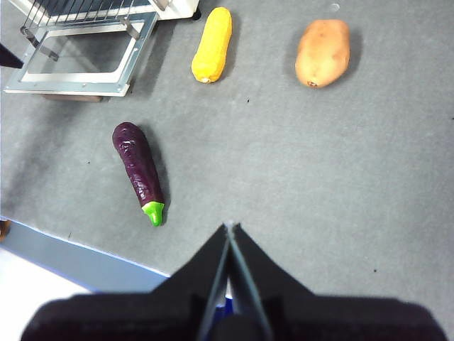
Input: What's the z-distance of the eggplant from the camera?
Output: Roughly 0.457m.
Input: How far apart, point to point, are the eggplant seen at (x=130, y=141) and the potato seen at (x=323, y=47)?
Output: Roughly 0.285m.
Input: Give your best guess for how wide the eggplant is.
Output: Roughly 0.037m.
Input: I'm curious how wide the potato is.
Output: Roughly 0.060m.
